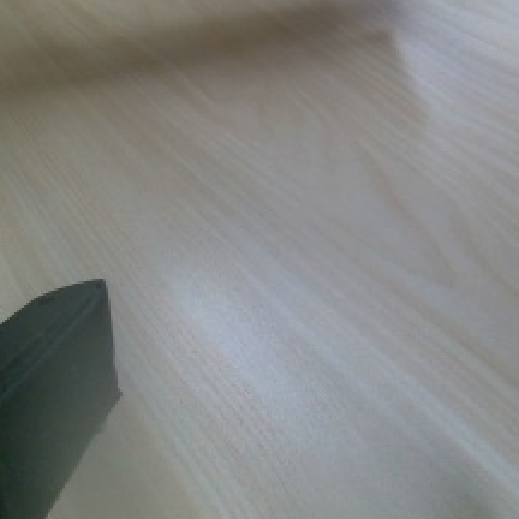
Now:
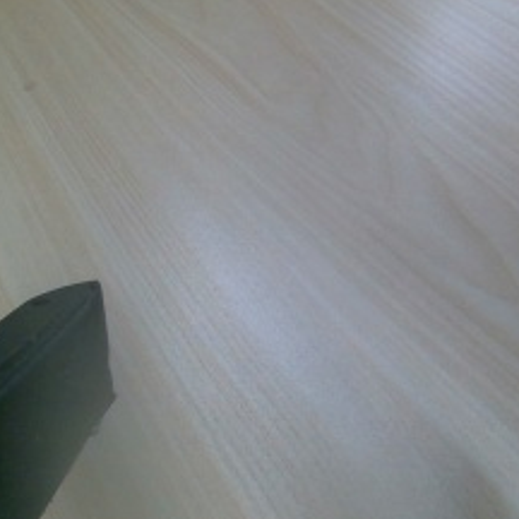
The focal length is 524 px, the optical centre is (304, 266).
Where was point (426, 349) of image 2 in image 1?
[365, 334]
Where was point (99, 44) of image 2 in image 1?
[48, 53]
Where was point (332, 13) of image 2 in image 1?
[278, 17]
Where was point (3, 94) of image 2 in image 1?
out of view
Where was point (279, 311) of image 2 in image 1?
[224, 304]
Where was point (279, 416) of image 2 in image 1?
[223, 404]
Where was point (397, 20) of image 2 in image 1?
[340, 22]
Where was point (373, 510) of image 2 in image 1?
[313, 488]
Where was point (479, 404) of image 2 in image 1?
[415, 384]
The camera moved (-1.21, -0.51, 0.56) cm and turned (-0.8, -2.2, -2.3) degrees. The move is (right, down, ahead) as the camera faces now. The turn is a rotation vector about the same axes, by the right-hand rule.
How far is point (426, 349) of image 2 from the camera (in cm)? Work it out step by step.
In image 1: (365, 334)
Lens distortion: small
Without the rotation = (365, 334) rotated by (0.8, 2.2, 2.3) degrees = (383, 330)
Disparity in x = 383 − 426 = -43 px
Pixels from centre = 383 − 304 = 79 px
Depth = (focal length × move right − pixels from centre × move ahead) ÷ disparity = (524 × (-1.21) − 79 × 0.56) ÷ (-43) = (-634.04 − 44.24) ÷ (-43) = -678.28 ÷ (-43) = 15.8 cm
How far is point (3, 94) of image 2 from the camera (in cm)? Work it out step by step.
In image 1: out of view, so can't triangulate
Depth by eye ≈ 22.8 cm
